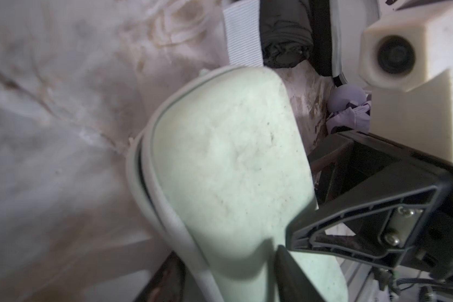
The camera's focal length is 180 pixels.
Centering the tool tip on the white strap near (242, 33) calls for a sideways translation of one centimetre to the right.
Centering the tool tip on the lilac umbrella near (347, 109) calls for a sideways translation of thirteen centimetres to the right.
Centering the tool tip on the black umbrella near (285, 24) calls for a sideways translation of four centimetres to the right.
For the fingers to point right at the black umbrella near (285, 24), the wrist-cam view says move up.
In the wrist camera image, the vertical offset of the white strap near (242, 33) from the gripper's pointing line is ten centimetres up.
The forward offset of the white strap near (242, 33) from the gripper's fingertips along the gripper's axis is eight centimetres.
